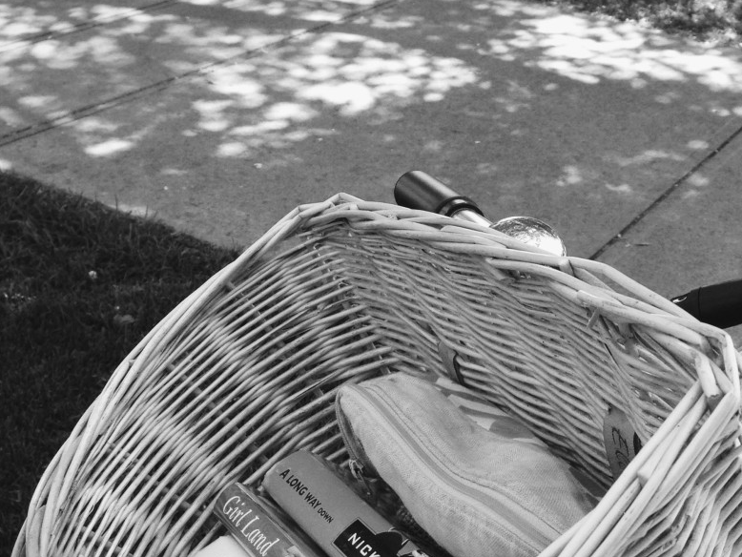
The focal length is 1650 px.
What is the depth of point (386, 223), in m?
1.191
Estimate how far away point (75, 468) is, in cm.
116.4
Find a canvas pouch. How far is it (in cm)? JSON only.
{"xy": [462, 470], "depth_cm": 114.8}
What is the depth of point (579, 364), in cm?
115.0
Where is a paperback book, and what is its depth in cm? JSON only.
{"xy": [370, 548], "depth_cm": 112.8}
